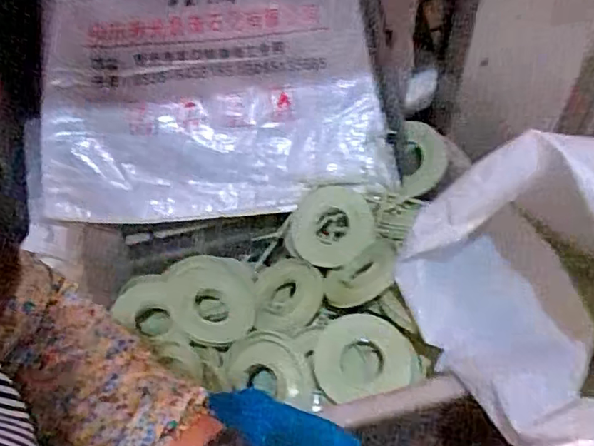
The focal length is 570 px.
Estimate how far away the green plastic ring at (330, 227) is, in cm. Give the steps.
Edges: (287, 229), (376, 229)
Real size ≈ 14.4 cm
Apparent size = 376 - 287 = 89 px
Distance from the camera = focal length · real size / apparent size = 570 · 14.4 / 89 = 92.2 cm
